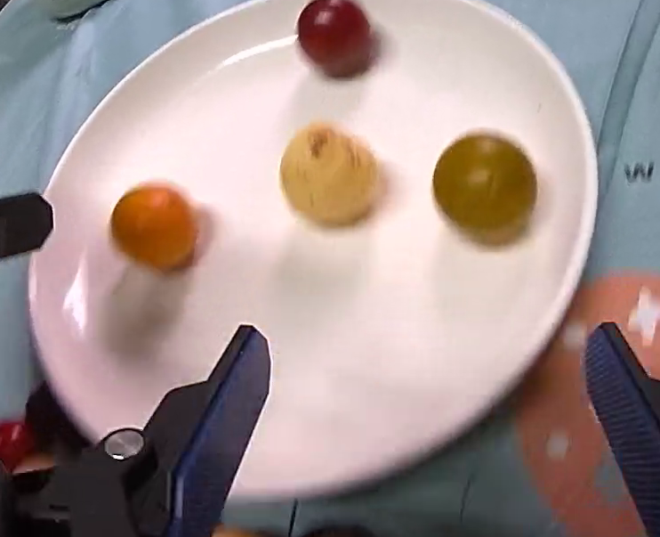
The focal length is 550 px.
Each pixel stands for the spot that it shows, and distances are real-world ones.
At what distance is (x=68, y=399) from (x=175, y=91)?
0.177 meters

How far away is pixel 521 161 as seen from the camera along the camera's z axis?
0.179 meters

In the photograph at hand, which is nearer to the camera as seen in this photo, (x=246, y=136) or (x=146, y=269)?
(x=146, y=269)

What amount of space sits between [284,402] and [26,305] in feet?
0.553

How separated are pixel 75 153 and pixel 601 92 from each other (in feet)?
0.883

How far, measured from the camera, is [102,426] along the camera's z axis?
0.608ft

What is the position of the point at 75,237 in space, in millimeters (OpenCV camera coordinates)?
(-129, -12, 255)

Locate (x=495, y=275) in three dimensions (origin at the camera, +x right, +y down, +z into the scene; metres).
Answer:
(0.060, 0.003, 0.195)

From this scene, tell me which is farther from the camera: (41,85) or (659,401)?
(41,85)

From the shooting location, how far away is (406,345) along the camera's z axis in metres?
0.194

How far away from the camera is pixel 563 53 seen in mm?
244

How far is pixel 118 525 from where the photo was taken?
0.063m

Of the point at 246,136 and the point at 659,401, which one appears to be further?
the point at 246,136

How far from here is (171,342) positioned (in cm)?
22.5

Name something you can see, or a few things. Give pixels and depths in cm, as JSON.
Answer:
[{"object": "olive-green fruit", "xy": [485, 188], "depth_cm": 17.7}, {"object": "orange fruit", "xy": [154, 226], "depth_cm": 21.9}, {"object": "white plate", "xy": [225, 93], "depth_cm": 28.7}, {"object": "pale yellow fruit", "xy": [329, 174], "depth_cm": 20.4}, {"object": "red fruit", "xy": [334, 35], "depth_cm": 24.4}]

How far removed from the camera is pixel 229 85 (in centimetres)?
28.7

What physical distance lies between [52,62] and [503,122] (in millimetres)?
362

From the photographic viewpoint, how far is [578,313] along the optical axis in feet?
0.599
